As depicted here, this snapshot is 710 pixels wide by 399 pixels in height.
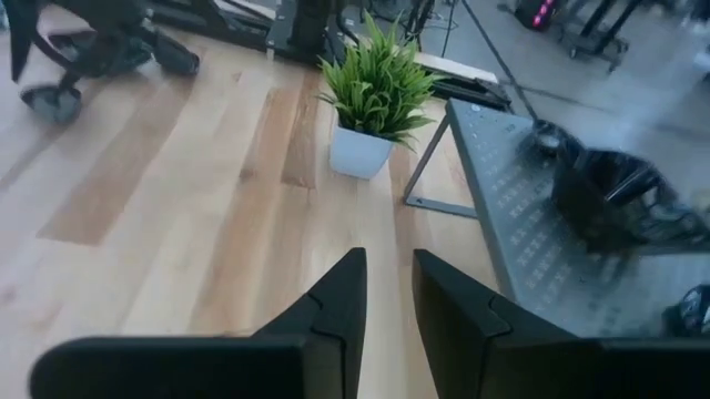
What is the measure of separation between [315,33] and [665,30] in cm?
618.8

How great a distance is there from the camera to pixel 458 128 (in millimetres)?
315

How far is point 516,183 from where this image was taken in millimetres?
276

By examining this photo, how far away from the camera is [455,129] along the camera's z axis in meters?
0.32

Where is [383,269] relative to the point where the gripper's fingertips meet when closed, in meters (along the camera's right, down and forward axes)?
(0.018, 0.049, 0.247)

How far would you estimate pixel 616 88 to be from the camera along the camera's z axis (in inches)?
148.83

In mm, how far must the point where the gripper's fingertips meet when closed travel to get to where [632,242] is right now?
192

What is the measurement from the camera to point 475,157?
0.936 ft

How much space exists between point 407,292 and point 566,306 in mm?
161

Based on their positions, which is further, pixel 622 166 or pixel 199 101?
pixel 199 101

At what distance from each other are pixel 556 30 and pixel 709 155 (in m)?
2.22

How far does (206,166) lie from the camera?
0.39 m

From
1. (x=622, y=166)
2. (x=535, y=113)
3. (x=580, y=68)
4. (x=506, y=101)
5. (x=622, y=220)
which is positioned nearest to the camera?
(x=622, y=220)

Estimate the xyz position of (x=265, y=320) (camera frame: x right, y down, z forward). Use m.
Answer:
(-0.071, 0.096, 0.289)

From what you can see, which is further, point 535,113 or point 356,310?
point 535,113

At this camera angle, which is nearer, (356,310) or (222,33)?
(356,310)

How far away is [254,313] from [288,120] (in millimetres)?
281

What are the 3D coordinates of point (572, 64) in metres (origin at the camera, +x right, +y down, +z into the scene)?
(2.423, -1.521, 3.945)

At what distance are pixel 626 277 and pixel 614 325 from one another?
0.05 metres

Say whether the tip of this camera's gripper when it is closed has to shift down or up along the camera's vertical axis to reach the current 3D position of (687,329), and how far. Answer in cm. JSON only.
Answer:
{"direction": "down", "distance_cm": 5.4}

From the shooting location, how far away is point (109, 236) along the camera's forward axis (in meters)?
0.30

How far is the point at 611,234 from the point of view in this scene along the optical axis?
0.22m

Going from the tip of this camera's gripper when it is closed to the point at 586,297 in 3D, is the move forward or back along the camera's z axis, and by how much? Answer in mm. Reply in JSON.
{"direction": "forward", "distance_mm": 103}

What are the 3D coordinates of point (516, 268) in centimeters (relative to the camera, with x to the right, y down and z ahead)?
(9.6, 4.0, 21.2)

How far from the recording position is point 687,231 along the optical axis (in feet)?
0.80

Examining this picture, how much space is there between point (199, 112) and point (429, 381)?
39.6 centimetres

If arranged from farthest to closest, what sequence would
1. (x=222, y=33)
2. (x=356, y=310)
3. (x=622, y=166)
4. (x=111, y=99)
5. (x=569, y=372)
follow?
(x=222, y=33), (x=111, y=99), (x=622, y=166), (x=356, y=310), (x=569, y=372)
